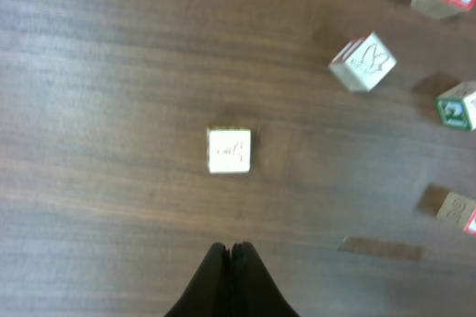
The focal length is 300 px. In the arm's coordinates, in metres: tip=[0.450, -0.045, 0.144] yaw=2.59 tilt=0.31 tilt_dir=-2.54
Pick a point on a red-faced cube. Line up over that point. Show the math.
Red-faced cube: pixel (441, 0)
Going straight down, the gripper lands at: (211, 168)
Error right in the image ≈ 0.175 m
Error up in the image ≈ 0.126 m
Image right, in the arm's axes = (cos(yaw), sin(yaw)) = (cos(2.59), sin(2.59)) = (-0.852, 0.524)
Image up, in the arm's axes = (-sin(yaw), cos(yaw)) = (-0.524, -0.852)
Move = error right × image right + error up × image up = 0.175 × (-0.852, 0.524) + 0.126 × (-0.524, -0.852) = (-0.215, -0.016) m
New position = tip + move = (0.450, -0.045) + (-0.215, -0.016) = (0.235, -0.061) m
Distance to move = √((-0.215)² + (-0.016)²) = 0.216 m
Lined up before moving (within 0.02 m)? 0.216 ≥ 0.02, so no
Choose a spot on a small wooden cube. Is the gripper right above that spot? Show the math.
Small wooden cube: pixel (363, 63)
Going straight down, the gripper lands at: (211, 168)
Error right in the image ≈ 0.112 m
Error up in the image ≈ 0.077 m
Image right, in the arm's axes = (cos(yaw), sin(yaw)) = (cos(2.59), sin(2.59)) = (-0.852, 0.524)
Image up, in the arm's axes = (-sin(yaw), cos(yaw)) = (-0.524, -0.852)
Move = error right × image right + error up × image up = 0.112 × (-0.852, 0.524) + 0.077 × (-0.524, -0.852) = (-0.136, -0.007) m
New position = tip + move = (0.450, -0.045) + (-0.136, -0.007) = (0.314, -0.052) m
Distance to move = √((-0.136)² + (-0.007)²) = 0.136 m
Lined up (within 0.02 m)? 0.136 ≥ 0.02, so no
